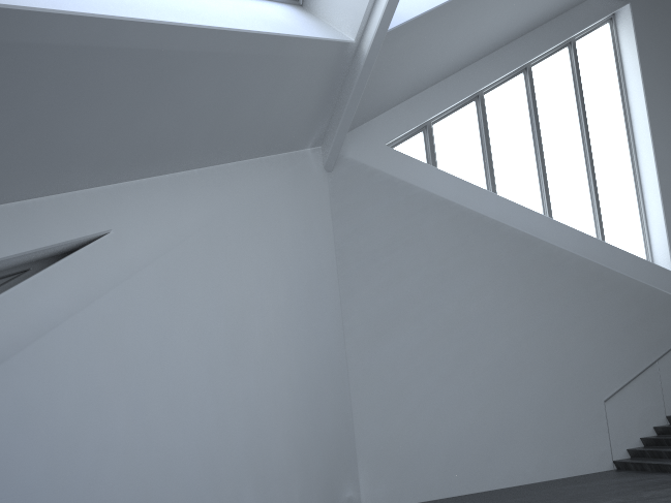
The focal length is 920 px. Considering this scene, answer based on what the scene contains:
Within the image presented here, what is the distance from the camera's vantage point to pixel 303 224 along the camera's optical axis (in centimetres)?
1410

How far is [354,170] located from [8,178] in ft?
26.2

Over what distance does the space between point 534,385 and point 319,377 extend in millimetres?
4616

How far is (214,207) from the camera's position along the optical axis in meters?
11.6

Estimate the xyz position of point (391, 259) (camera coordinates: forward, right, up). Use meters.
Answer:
(15.56, 0.95, -0.14)

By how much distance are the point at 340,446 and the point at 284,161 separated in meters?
4.43

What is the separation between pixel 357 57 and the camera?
1398 centimetres

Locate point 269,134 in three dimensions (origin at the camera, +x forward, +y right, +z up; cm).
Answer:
(1304, -92, 164)

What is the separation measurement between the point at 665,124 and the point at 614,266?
3.65 meters

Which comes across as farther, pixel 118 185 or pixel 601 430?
pixel 601 430

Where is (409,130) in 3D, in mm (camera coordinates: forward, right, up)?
(16522, 1345, 2178)

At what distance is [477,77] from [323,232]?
476 cm

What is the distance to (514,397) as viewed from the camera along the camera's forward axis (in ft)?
52.7

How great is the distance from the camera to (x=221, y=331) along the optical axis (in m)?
11.2

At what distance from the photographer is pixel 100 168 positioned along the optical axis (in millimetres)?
9622

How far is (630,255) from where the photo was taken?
58.8ft

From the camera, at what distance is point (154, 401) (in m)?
9.67

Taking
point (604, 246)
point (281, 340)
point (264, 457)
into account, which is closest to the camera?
point (264, 457)

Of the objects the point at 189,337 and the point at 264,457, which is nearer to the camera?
the point at 189,337

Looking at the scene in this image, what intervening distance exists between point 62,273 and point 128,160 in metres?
1.72

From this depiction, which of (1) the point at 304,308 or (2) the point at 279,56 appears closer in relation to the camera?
(2) the point at 279,56

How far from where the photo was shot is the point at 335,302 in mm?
14789

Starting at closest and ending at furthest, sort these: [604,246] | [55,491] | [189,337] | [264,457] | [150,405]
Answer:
[55,491] < [150,405] < [189,337] < [264,457] < [604,246]
